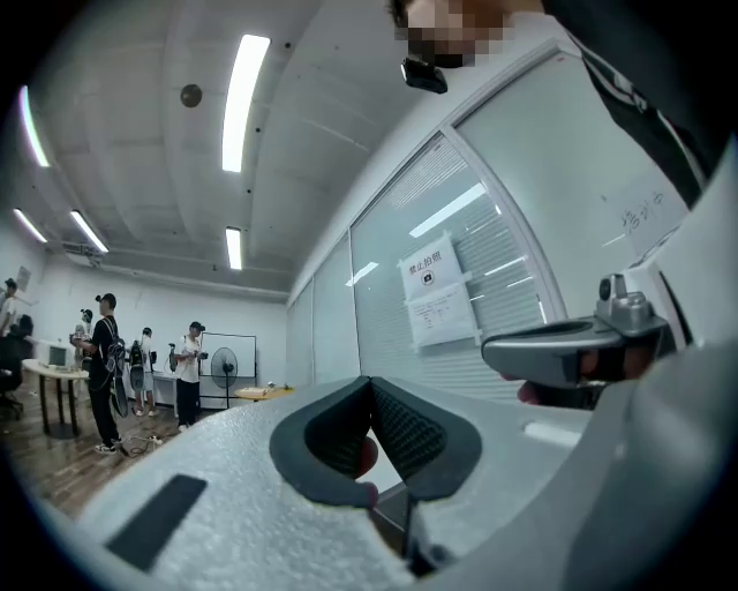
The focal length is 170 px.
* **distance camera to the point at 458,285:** 2.2 ft
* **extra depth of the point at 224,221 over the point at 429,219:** 5.9 ft
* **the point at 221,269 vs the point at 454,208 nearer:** the point at 454,208
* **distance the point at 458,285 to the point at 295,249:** 12.5 ft
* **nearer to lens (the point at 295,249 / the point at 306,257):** the point at 306,257
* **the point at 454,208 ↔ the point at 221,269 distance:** 15.3 ft
